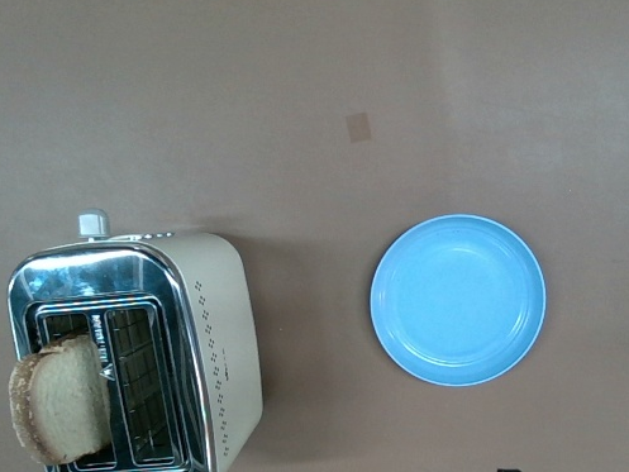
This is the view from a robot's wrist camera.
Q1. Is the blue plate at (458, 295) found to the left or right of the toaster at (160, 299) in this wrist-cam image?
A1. right

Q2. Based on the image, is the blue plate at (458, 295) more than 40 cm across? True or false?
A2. false

